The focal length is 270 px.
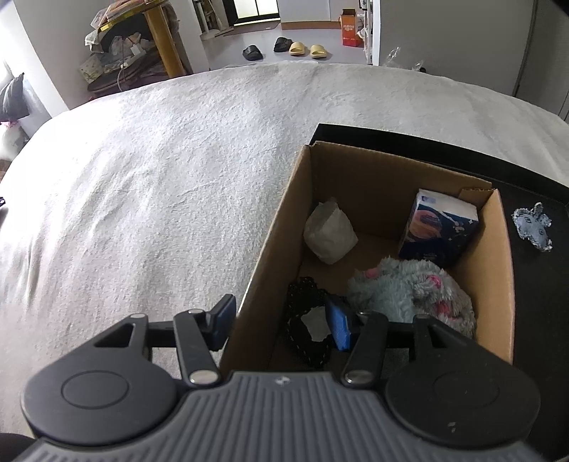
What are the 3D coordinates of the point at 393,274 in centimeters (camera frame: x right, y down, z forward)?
(6.8, 2.4, 14.9)

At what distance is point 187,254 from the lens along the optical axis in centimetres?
26.1

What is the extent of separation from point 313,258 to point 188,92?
47.3 centimetres

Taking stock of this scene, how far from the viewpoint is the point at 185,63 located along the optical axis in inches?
48.25

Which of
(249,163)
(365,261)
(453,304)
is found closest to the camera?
(453,304)

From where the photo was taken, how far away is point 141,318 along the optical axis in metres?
0.085

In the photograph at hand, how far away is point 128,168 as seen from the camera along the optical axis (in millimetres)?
374

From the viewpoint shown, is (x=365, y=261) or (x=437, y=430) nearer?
(x=437, y=430)

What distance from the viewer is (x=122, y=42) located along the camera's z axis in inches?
34.71

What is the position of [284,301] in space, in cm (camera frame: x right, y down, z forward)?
(0.3, 4.8, 18.9)

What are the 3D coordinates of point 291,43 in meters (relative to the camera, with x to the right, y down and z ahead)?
(0.078, -1.413, 1.563)

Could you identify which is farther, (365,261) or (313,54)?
(313,54)

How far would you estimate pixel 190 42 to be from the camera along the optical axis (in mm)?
1207

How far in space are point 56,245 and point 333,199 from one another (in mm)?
419

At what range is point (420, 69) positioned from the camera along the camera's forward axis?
103.1 centimetres

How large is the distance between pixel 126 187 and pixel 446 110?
1.760 ft

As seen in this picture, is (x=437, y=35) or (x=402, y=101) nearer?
(x=402, y=101)

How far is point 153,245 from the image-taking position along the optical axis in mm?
275

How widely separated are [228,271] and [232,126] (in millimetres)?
247

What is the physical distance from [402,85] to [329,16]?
212.5 cm

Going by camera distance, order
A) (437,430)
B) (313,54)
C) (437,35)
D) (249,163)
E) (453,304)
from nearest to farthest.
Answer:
(437,430)
(453,304)
(249,163)
(437,35)
(313,54)

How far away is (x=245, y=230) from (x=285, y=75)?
36.9cm

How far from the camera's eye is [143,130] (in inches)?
17.10
